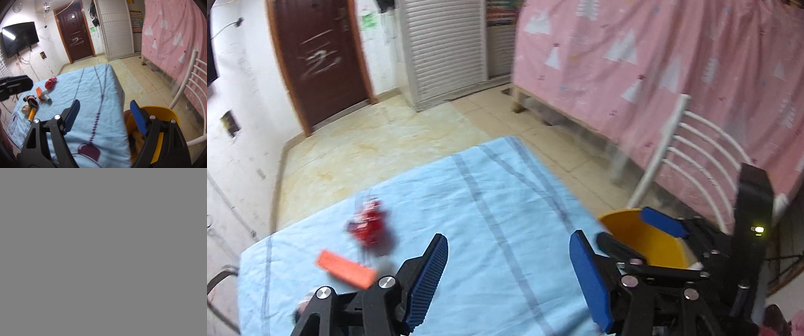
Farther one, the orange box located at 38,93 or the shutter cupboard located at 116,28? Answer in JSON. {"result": "shutter cupboard"}
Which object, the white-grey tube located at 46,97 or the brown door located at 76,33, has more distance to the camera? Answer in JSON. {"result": "brown door"}
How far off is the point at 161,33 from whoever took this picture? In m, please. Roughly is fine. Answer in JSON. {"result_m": 0.79}
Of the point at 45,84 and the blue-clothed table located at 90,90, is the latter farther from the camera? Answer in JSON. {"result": false}
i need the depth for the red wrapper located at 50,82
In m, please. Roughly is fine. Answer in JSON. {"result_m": 0.26}
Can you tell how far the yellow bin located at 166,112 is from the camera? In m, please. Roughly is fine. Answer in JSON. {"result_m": 0.22}
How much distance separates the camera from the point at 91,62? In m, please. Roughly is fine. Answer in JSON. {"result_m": 2.22}
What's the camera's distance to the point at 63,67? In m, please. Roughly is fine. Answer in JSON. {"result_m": 2.40}
